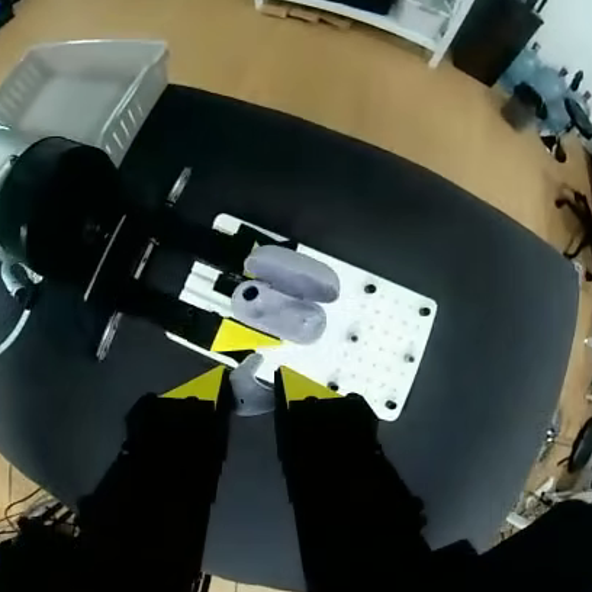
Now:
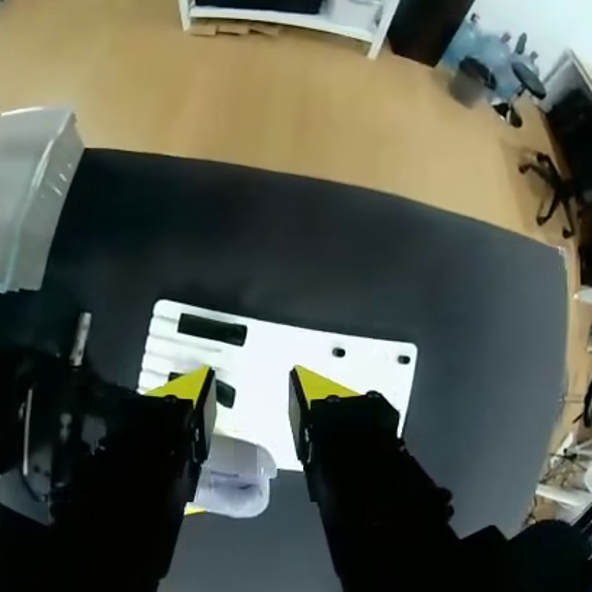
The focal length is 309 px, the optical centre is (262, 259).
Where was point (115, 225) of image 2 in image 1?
[189, 148]
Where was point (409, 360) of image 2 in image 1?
[430, 313]
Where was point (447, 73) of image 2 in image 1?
[502, 95]
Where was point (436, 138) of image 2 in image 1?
[481, 154]
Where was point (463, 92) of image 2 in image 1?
[515, 116]
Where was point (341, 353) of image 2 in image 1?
[372, 289]
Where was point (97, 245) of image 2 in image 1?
[170, 162]
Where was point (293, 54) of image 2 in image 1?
[358, 49]
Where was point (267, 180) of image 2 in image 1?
[329, 136]
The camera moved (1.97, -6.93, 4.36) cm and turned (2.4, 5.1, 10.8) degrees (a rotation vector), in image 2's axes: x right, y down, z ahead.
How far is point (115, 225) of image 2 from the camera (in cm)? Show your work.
In image 1: (189, 148)
Lens distortion: too large to triangulate
Depth ≈ 33.9 cm
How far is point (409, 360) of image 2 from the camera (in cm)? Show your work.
In image 1: (430, 313)
Lens distortion: too large to triangulate
Depth ≈ 30.3 cm
